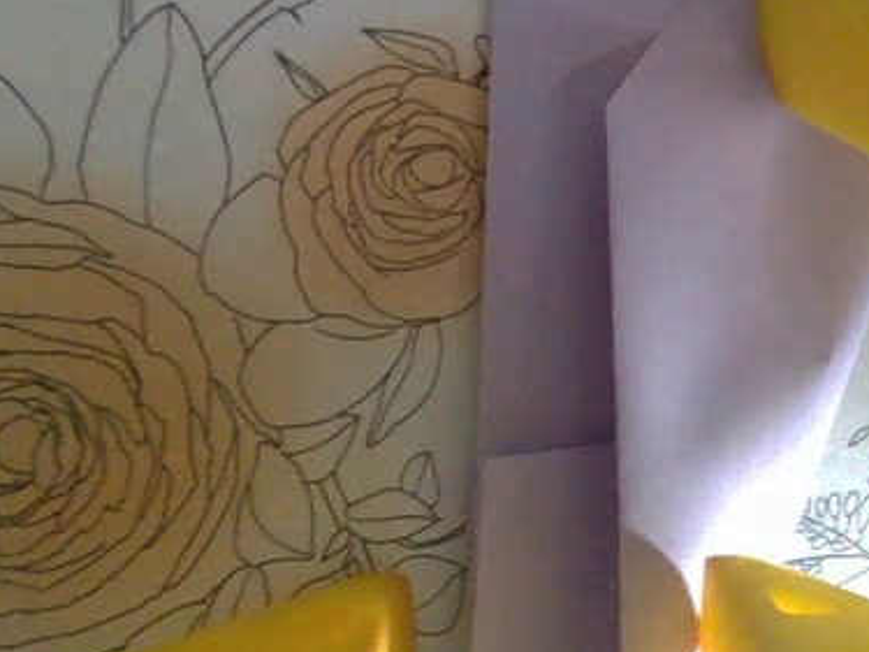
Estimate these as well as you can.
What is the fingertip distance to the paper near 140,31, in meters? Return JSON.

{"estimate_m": 0.069}

